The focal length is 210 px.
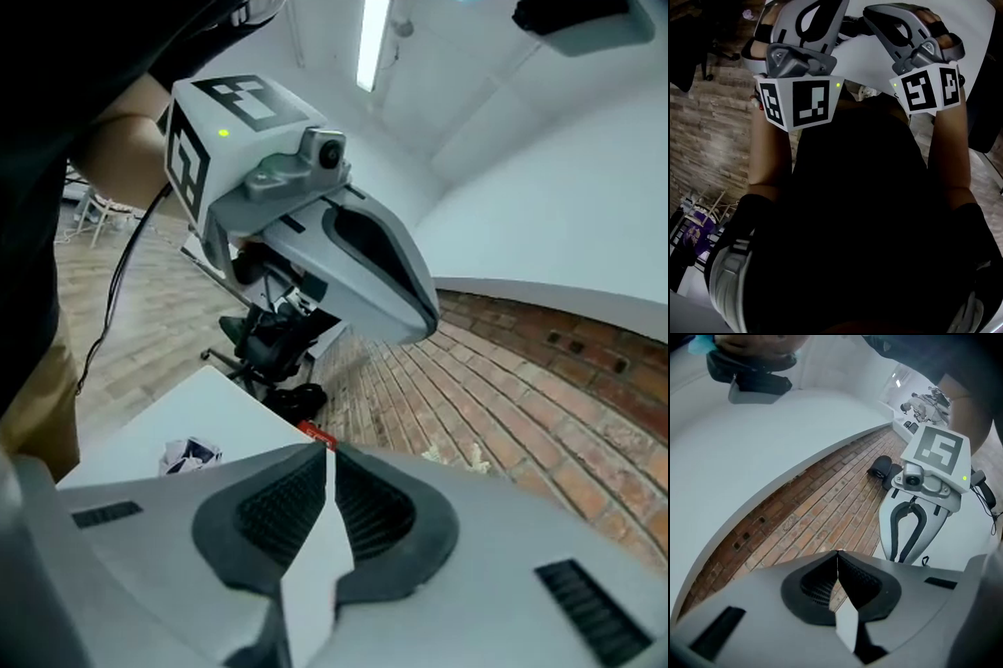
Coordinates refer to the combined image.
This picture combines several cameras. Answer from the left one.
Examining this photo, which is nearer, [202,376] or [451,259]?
[202,376]

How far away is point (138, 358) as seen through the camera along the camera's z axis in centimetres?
104.3

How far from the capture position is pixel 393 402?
82.0 centimetres

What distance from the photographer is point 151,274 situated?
1.63 meters

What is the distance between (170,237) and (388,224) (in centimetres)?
343.8

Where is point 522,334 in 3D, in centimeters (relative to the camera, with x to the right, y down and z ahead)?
(54.3, -0.2, 49.1)

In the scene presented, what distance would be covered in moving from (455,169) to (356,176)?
122.4 cm

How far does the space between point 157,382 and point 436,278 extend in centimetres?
170.8

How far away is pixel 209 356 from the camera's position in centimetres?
155.9

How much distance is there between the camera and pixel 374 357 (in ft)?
4.21

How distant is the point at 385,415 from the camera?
31.38 inches

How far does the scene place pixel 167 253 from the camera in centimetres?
205.1

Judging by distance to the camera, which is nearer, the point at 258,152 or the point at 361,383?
the point at 258,152

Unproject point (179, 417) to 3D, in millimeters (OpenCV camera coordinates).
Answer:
(-281, 152, 316)

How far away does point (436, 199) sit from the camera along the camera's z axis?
234.3cm

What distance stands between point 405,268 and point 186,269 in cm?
281.7

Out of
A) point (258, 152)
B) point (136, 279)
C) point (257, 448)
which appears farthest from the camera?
point (136, 279)

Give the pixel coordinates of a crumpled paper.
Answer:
(192, 456)

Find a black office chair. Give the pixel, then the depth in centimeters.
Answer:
(274, 345), 122.4 centimeters
